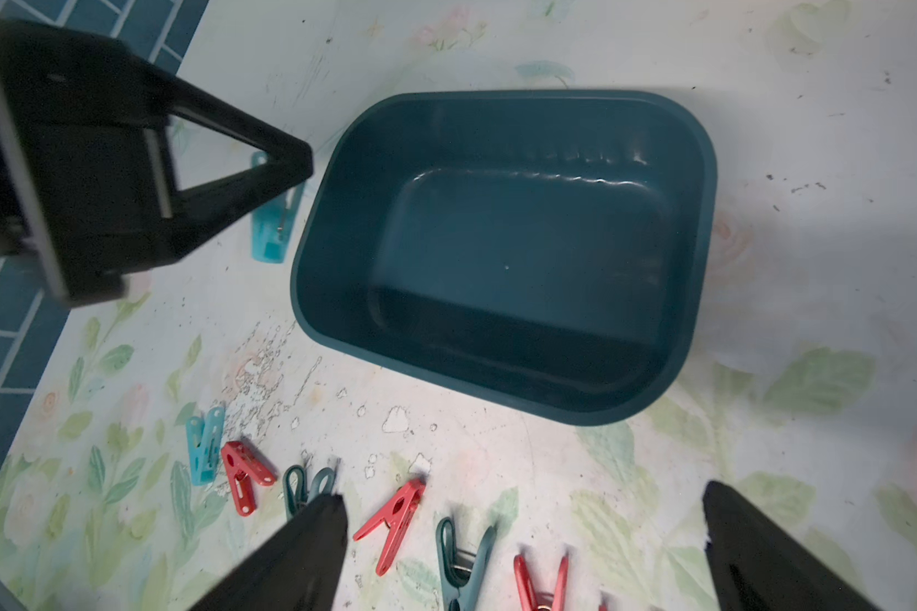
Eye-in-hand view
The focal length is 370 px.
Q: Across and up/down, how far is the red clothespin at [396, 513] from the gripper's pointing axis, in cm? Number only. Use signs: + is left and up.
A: [7.7, -13.9]
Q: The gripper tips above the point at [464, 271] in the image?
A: no
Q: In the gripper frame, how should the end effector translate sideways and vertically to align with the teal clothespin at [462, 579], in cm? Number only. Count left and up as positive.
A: [3.2, -15.8]
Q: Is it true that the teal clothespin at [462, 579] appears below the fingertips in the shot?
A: yes
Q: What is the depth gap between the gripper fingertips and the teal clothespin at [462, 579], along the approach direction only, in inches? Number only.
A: 2.6
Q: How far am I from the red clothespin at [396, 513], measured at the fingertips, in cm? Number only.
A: 18.3
